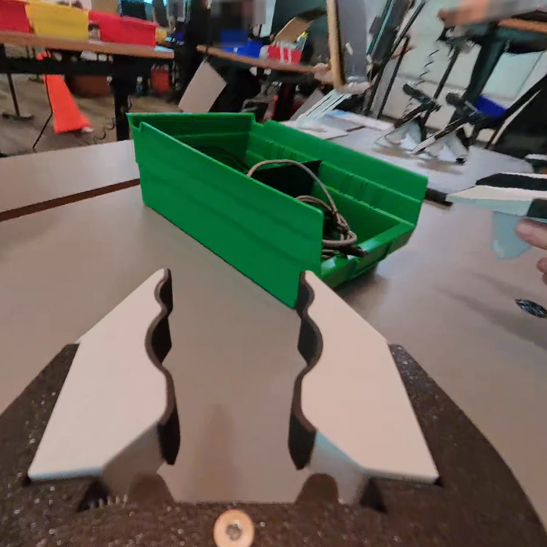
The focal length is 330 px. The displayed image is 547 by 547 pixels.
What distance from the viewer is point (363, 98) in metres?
4.48

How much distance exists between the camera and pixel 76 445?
0.192 ft

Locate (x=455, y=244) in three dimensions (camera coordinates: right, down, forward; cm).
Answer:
(27.4, -4.0, 54.9)

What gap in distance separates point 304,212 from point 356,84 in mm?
922

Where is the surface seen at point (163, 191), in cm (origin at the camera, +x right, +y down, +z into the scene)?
(-13.3, -9.5, 38.7)

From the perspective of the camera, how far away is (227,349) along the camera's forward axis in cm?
25.3

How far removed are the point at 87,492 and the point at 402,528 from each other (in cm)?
5.3

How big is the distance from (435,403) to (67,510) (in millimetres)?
78

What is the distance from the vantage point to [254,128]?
52.7 centimetres

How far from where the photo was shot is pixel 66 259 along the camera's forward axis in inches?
11.73

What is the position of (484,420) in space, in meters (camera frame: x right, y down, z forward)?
(0.156, 0.112, 0.256)

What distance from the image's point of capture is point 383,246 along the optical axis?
35.6 cm

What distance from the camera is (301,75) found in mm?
3457

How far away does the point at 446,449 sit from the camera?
0.07 meters

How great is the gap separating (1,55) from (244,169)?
4.838ft

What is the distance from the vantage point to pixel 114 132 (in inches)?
123.08
